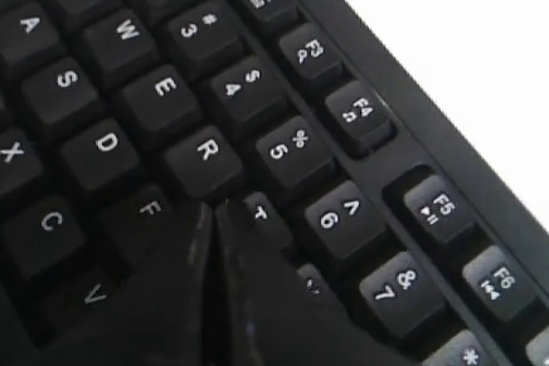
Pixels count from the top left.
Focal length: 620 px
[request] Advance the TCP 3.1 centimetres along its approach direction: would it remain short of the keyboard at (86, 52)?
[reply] yes
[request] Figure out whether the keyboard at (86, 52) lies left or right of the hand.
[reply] left
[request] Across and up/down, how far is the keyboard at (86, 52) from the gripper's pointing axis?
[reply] left by 3.0 centimetres, then up by 3.3 centimetres
